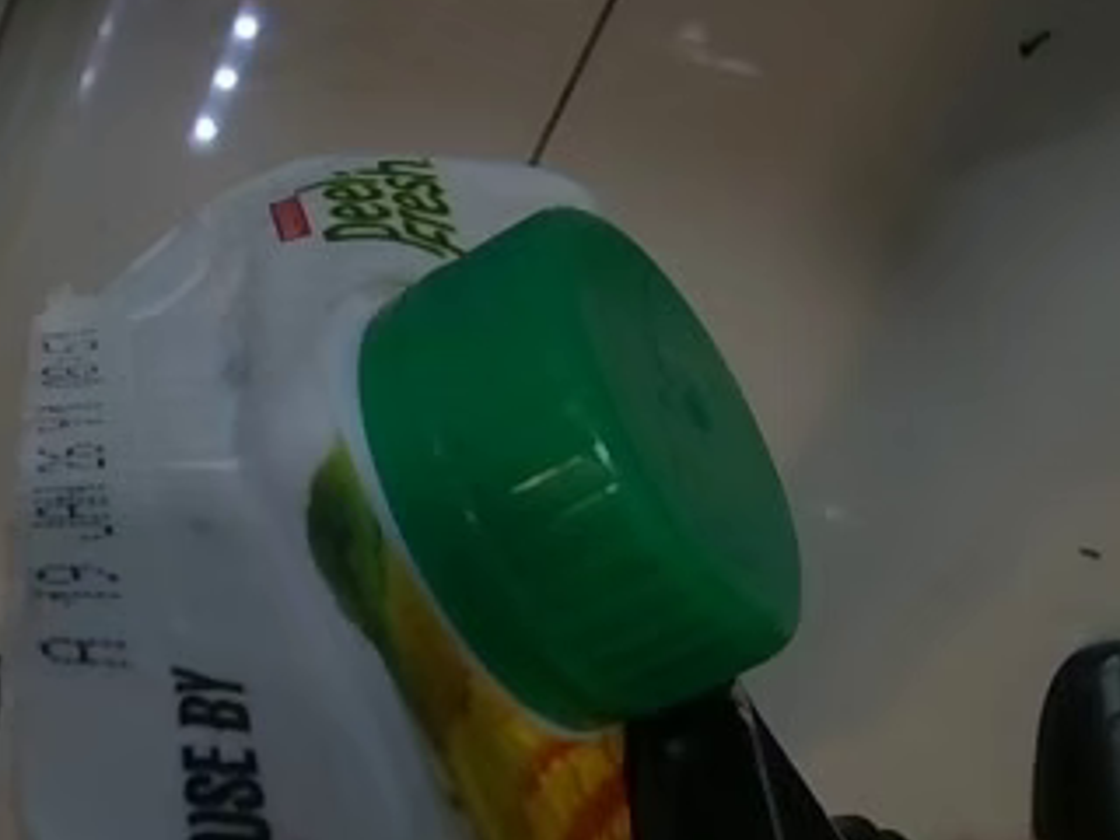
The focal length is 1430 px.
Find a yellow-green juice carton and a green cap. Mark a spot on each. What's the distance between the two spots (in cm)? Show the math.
Yellow-green juice carton: at (187, 698), depth: about 6.4 cm
Green cap: at (575, 467), depth: about 6.8 cm
Gap in the image plane: about 2.1 cm
Depth gap = 6.8 - 6.4 = 0.4 cm
Total distance = sqrt(gap in the image plane^2 + depth gap^2) = sqrt(2.1^2 + 0.4^2) = 2.1 cm
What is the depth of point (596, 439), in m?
0.067
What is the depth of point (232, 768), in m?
0.063
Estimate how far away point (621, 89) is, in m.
0.648
